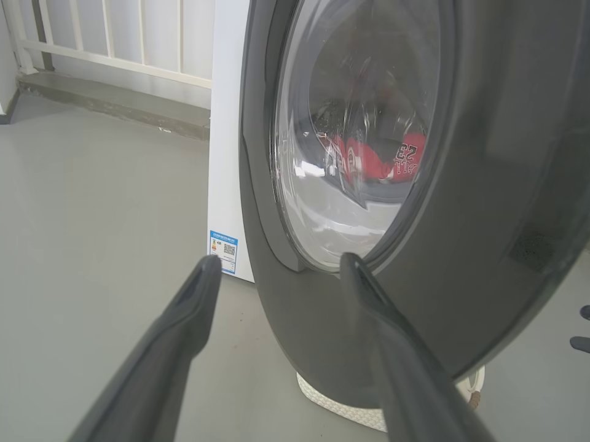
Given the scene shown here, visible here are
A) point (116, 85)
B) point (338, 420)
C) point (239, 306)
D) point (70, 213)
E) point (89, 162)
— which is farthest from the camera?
point (116, 85)

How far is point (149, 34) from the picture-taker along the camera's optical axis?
1.249m

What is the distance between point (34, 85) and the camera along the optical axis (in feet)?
4.421

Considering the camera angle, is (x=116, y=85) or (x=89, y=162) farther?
(x=116, y=85)

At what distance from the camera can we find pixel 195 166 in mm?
1199

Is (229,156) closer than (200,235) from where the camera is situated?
Yes

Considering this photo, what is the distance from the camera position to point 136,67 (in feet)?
4.250

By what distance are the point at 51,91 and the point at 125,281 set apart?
1278mm

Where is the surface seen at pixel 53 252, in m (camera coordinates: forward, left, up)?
(0.705, 0.605, -0.077)

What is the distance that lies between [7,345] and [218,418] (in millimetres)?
420

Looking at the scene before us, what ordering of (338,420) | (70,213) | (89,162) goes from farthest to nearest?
1. (89,162)
2. (70,213)
3. (338,420)

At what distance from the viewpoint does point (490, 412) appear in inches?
23.03

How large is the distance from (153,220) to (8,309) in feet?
1.324

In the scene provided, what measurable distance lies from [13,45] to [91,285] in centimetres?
146.6

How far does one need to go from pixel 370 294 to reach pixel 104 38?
1684 millimetres

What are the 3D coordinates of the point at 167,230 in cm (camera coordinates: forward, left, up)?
(85.0, 36.9, -2.9)

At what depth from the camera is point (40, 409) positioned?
0.430 metres

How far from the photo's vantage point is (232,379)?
545mm

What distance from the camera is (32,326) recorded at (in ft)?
1.768

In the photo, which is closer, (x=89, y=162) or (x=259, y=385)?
(x=259, y=385)

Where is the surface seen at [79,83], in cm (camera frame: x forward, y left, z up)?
(142.5, 106.1, 68.3)

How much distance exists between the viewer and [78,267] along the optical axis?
26.84 inches

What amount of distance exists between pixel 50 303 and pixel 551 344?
122.7 cm
